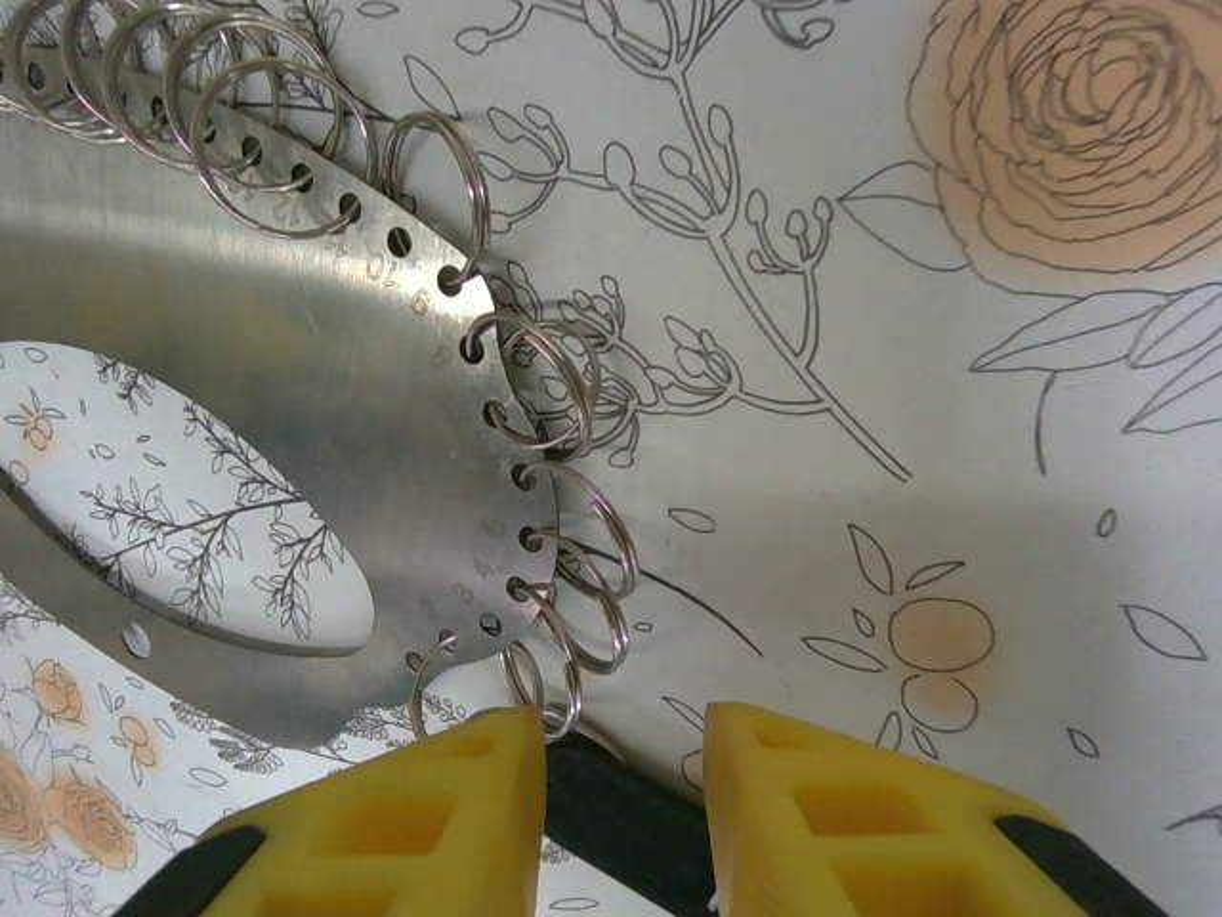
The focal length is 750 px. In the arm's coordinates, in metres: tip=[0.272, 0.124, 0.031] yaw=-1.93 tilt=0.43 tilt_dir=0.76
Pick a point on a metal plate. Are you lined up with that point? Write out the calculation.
Metal plate: pixel (319, 344)
Spot straight below the gripper: (678, 660)
Error right in the image ≈ -0.061 m
Error up in the image ≈ 0.046 m
Image right, in the arm's axes = (cos(yaw), sin(yaw)) = (cos(-1.93), sin(-1.93)) = (-0.352, -0.936)
Image up, in the arm's axes = (-sin(yaw), cos(yaw)) = (0.936, -0.352)
Move = error right × image right + error up × image up = -0.061 × (-0.352, -0.936) + 0.046 × (0.936, -0.352) = (0.065, 0.041) m
Goal = tip + move = (0.272, 0.124) + (0.065, 0.041) = (0.337, 0.165) m
Length of the move = √(0.065² + 0.041²) = 0.077 m
Lined up (within 0.02 m)? 0.077 ≥ 0.02, so no
